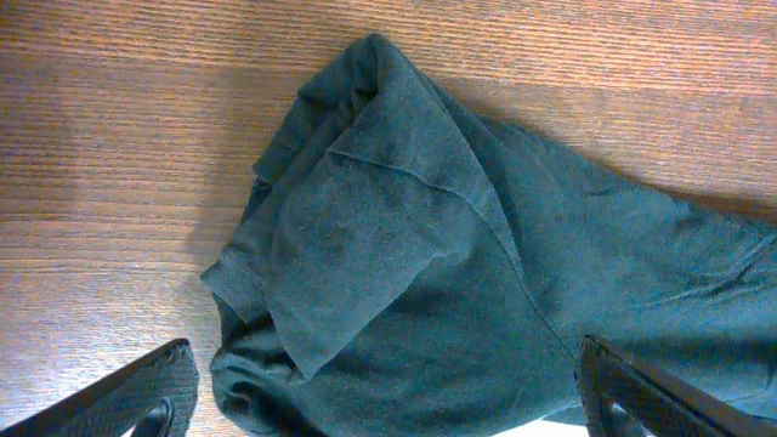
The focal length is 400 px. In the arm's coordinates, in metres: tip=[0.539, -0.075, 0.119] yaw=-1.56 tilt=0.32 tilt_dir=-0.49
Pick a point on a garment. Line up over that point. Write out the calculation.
Garment: pixel (401, 231)
Where the gripper would land: (357, 262)
Offset right in the picture ≈ 0.019 m
Offset up in the picture ≈ 0.014 m
Picture right, in the arm's axes = (cos(yaw), sin(yaw)) = (cos(-1.56), sin(-1.56)) = (0.011, -1.000)
Picture up, in the arm's axes = (-sin(yaw), cos(yaw)) = (1.000, 0.011)
Move = offset right × picture right + offset up × picture up = 0.019 × (0.011, -1.000) + 0.014 × (1.000, 0.011) = (0.014, -0.019) m
Goal = tip + move = (0.539, -0.075) + (0.014, -0.019) = (0.553, -0.094) m
Length of the move = √(0.014² + (-0.019)²) = 0.024 m
Lined up before moving (within 0.02 m)? 0.024 ≥ 0.02, so no
